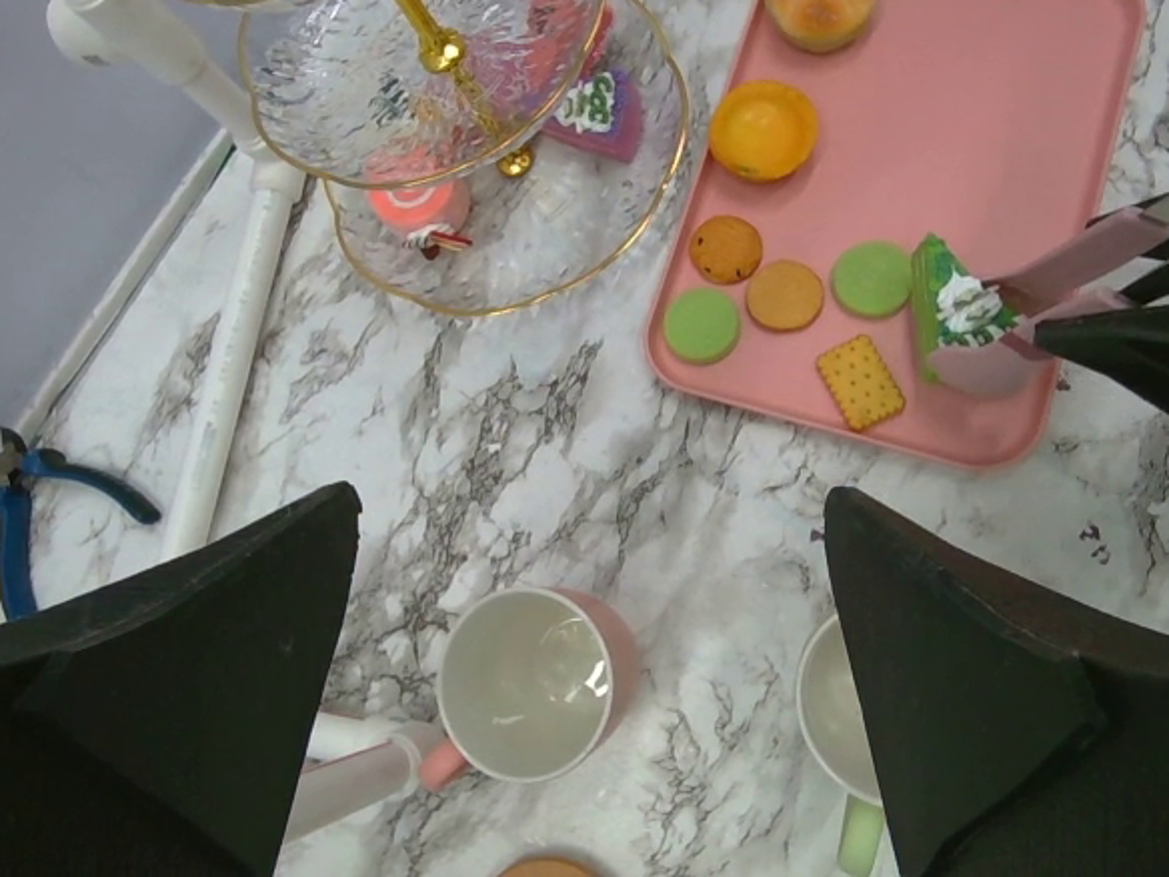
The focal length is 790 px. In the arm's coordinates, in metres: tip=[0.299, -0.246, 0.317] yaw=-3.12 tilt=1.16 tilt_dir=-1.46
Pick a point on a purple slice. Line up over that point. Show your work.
Purple slice: pixel (595, 107)
Where the gripper would land: (734, 588)
Gap right in the image ≈ -0.065 m
Gap up in the image ≈ 0.277 m
Image right, in the arm's axes = (cos(yaw), sin(yaw)) = (cos(-3.12), sin(-3.12)) = (-1.000, -0.022)
Image up, in the arm's axes = (-sin(yaw), cos(yaw)) = (0.022, -1.000)
Move = gap right × image right + gap up × image up = -0.065 × (-1.000, -0.022) + 0.277 × (0.022, -1.000) = (0.071, -0.276) m
New position = tip + move = (0.299, -0.246) + (0.071, -0.276) = (0.370, -0.522) m
Distance to move = √(0.071² + (-0.276)²) = 0.285 m
Lined up already (within 0.02 m)? 0.285 ≥ 0.02, so no
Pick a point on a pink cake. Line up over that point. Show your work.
Pink cake: pixel (421, 207)
Where the gripper would land: (734, 588)
Gap right in the image ≈ -0.178 m
Gap up in the image ≈ 0.230 m
Image right, in the arm's axes = (cos(yaw), sin(yaw)) = (cos(-3.12), sin(-3.12)) = (-1.000, -0.022)
Image up, in the arm's axes = (-sin(yaw), cos(yaw)) = (0.022, -1.000)
Move = gap right × image right + gap up × image up = -0.178 × (-1.000, -0.022) + 0.230 × (0.022, -1.000) = (0.183, -0.226) m
New position = tip + move = (0.299, -0.246) + (0.183, -0.226) = (0.482, -0.472) m
Distance to move = √(0.183² + (-0.226)²) = 0.291 m
Lined up already (within 0.02 m)? 0.291 ≥ 0.02, so no
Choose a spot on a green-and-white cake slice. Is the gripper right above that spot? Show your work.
Green-and-white cake slice: pixel (953, 303)
Where the gripper would land: (734, 588)
Gap right in the image ≈ 0.116 m
Gap up in the image ≈ 0.125 m
Image right, in the arm's axes = (cos(yaw), sin(yaw)) = (cos(-3.12), sin(-3.12)) = (-1.000, -0.022)
Image up, in the arm's axes = (-sin(yaw), cos(yaw)) = (0.022, -1.000)
Move = gap right × image right + gap up × image up = 0.116 × (-1.000, -0.022) + 0.125 × (0.022, -1.000) = (-0.113, -0.128) m
New position = tip + move = (0.299, -0.246) + (-0.113, -0.128) = (0.186, -0.374) m
Distance to move = √((-0.113)² + (-0.128)²) = 0.171 m
Lined up (within 0.02 m)? 0.171 ≥ 0.02, so no
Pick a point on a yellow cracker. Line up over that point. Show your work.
Yellow cracker: pixel (859, 377)
Where the gripper would land: (734, 588)
Gap right in the image ≈ 0.074 m
Gap up in the image ≈ 0.110 m
Image right, in the arm's axes = (cos(yaw), sin(yaw)) = (cos(-3.12), sin(-3.12)) = (-1.000, -0.022)
Image up, in the arm's axes = (-sin(yaw), cos(yaw)) = (0.022, -1.000)
Move = gap right × image right + gap up × image up = 0.074 × (-1.000, -0.022) + 0.110 × (0.022, -1.000) = (-0.072, -0.112) m
New position = tip + move = (0.299, -0.246) + (-0.072, -0.112) = (0.227, -0.358) m
Distance to move = √((-0.072)² + (-0.112)²) = 0.133 m
Lined up already (within 0.02 m)? 0.133 ≥ 0.02, so no
